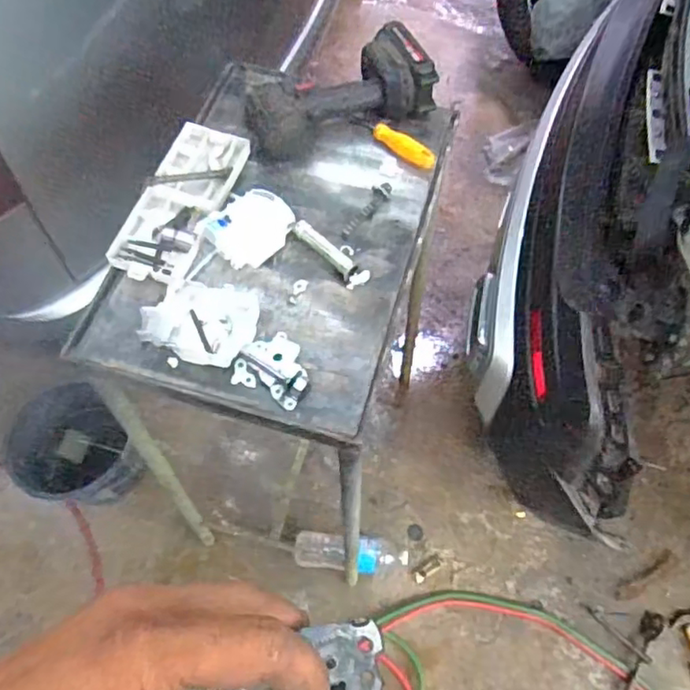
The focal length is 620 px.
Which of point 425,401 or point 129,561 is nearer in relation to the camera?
point 129,561

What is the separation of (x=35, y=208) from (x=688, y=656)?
5.048ft

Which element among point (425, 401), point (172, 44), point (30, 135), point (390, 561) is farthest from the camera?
point (425, 401)

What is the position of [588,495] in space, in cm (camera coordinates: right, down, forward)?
(44.4, 27.5, 112.1)

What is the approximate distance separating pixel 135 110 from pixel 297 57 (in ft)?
2.011

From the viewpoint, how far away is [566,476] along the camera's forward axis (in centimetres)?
114.5

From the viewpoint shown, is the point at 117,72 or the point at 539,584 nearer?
the point at 117,72

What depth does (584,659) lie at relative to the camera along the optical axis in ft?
4.102

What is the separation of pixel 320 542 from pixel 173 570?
32.3 centimetres

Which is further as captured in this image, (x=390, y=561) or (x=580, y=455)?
(x=390, y=561)

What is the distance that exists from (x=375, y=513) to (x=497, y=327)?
48.9 centimetres

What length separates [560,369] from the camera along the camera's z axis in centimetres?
112.0

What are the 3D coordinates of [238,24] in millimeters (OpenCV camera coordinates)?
(-228, -685, 1318)

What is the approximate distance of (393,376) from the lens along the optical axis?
154.5 centimetres

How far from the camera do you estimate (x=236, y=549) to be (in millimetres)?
1330

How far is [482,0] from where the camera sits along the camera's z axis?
2341 millimetres

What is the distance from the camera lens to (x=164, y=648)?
0.711 ft

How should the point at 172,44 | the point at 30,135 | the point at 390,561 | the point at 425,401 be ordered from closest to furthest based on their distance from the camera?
the point at 30,135 → the point at 172,44 → the point at 390,561 → the point at 425,401

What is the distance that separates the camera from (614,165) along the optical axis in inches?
45.14

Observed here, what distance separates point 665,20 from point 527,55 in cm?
68.5

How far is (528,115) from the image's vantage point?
1.986 meters

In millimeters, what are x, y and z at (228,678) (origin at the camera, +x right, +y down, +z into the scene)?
(-42, 119, 219)

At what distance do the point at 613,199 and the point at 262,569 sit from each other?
1.018m
